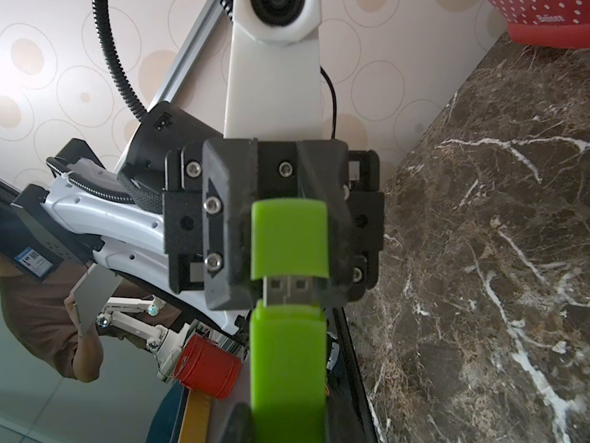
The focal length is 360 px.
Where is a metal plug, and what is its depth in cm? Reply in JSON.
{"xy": [287, 289], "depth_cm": 8.8}
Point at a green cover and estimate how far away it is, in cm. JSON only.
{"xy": [287, 368], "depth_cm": 8.6}
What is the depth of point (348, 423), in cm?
8.2
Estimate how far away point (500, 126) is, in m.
0.475
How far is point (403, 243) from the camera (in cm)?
52.5
